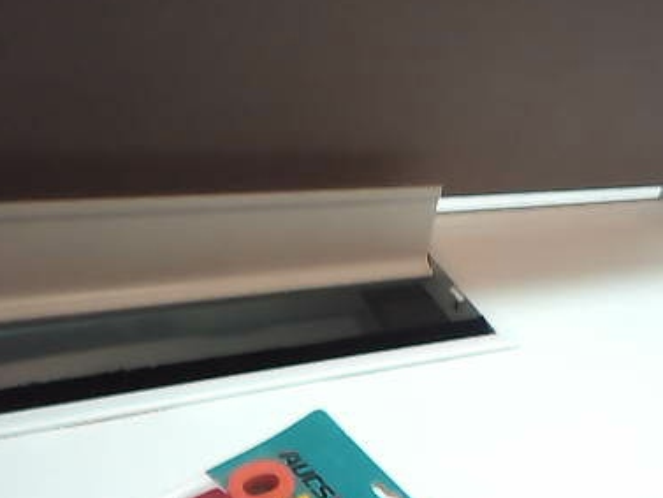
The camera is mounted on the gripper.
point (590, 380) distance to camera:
50.4 cm
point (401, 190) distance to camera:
54.5 cm
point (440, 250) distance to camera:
59.7 cm
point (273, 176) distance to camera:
53.4 cm
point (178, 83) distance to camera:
46.4 cm
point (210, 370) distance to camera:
44.1 cm
